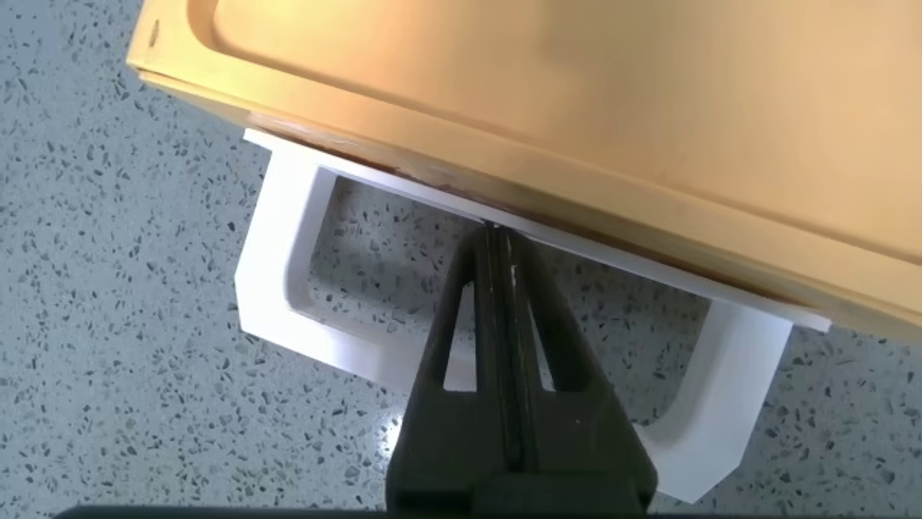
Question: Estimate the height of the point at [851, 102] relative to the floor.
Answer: Measured up from the floor, the point at [851, 102] is at 74 millimetres.

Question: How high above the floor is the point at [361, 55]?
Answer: The point at [361, 55] is 77 millimetres above the floor.

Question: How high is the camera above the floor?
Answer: The lens's height over the floor is 169 millimetres.

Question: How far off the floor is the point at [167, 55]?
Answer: The point at [167, 55] is 79 millimetres above the floor.

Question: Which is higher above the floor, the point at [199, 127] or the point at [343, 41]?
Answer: Of the point at [199, 127] and the point at [343, 41], the point at [343, 41] is higher.

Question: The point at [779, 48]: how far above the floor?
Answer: Relative to the floor, the height of the point at [779, 48] is 74 millimetres.

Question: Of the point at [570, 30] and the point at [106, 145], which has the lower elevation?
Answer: Of the point at [570, 30] and the point at [106, 145], the point at [106, 145] is lower.

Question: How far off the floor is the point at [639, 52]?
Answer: Relative to the floor, the height of the point at [639, 52] is 75 millimetres.

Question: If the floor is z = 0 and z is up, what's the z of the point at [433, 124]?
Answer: Measured up from the floor, the point at [433, 124] is at 79 millimetres.

